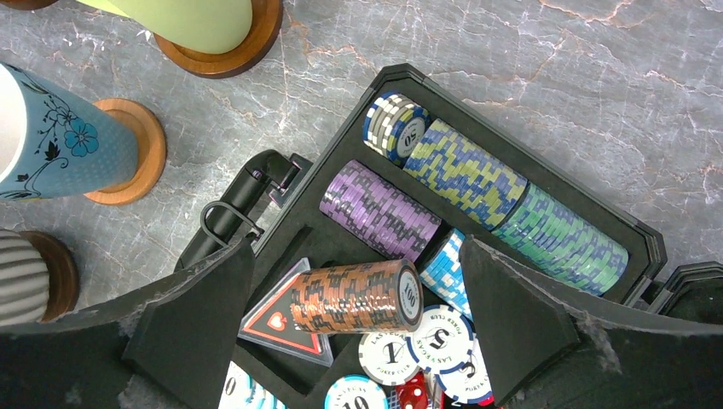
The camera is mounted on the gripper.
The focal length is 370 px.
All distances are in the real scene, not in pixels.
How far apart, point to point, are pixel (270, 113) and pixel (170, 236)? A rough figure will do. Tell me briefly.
Around 131 millimetres, point to point.

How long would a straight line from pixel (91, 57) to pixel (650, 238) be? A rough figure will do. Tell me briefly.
444 millimetres

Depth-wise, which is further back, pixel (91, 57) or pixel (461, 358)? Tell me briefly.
Pixel (91, 57) is more distant.

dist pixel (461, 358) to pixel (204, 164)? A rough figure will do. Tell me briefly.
They're about 241 millimetres apart.

